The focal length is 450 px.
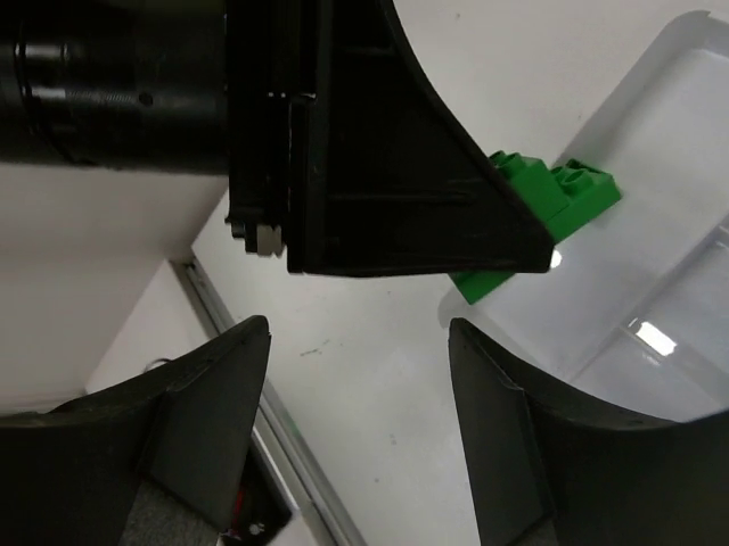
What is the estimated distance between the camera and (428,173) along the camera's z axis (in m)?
0.135

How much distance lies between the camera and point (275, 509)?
0.444m

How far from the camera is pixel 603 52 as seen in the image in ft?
1.140

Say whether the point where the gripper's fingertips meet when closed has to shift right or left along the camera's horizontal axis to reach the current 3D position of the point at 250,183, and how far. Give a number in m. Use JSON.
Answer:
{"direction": "left", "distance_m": 0.028}

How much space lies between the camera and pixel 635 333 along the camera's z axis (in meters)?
0.301

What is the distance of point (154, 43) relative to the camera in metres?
0.122

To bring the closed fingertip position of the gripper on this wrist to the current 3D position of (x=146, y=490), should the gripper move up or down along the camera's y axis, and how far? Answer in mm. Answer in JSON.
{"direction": "down", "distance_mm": 17}

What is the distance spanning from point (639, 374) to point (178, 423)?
30.4 cm

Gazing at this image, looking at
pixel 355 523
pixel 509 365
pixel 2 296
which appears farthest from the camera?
pixel 2 296

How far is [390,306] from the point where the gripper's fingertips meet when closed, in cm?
27.3

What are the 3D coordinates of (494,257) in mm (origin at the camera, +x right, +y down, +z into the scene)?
(40, -4, 148)

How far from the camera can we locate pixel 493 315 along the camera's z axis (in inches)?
14.20

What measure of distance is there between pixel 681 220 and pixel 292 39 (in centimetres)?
29.3

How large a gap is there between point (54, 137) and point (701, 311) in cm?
34.5

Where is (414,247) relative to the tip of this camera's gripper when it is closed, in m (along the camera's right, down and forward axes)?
(0.018, -0.026, -0.007)

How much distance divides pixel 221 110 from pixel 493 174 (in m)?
0.082

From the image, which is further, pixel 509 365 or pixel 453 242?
pixel 453 242

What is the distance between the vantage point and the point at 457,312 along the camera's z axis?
380mm

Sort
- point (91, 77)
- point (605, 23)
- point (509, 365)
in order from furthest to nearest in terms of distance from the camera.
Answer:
point (605, 23) > point (91, 77) > point (509, 365)

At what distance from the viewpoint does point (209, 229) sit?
0.611 meters

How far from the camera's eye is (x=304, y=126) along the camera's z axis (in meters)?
0.114

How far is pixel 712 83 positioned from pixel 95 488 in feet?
1.288

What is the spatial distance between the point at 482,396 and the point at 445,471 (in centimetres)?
29.6

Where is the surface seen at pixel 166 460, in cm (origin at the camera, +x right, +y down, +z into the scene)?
(-3.7, 3.4, 7.9)

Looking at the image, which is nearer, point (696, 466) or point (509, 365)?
point (696, 466)

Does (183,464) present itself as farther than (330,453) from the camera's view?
No

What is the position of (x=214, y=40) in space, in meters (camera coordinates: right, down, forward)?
(-0.044, -0.064, 0.123)
